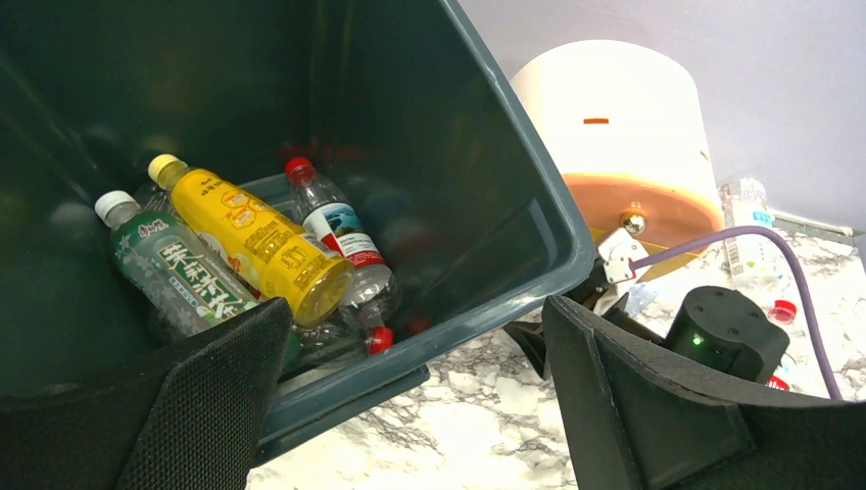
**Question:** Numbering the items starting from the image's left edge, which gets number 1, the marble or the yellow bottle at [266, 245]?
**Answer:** The yellow bottle

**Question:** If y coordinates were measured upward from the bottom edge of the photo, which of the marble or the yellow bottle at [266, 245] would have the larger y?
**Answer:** The yellow bottle

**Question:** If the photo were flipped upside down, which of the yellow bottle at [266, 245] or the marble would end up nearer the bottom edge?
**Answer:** The yellow bottle

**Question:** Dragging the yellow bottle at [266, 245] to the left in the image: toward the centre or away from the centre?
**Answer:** Away from the centre

